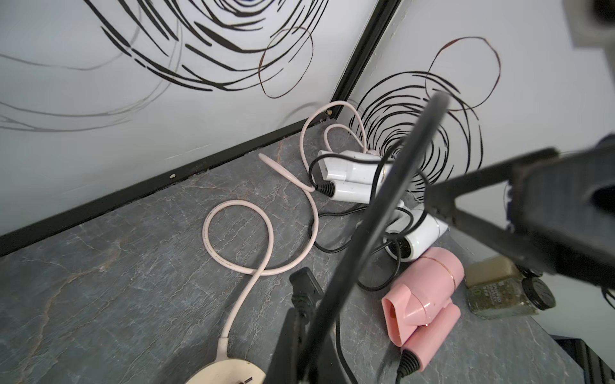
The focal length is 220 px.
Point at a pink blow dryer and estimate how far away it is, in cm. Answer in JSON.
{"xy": [421, 314], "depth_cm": 29.2}
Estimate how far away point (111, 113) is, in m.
0.241
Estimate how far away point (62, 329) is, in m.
0.205
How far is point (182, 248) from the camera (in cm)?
27.8
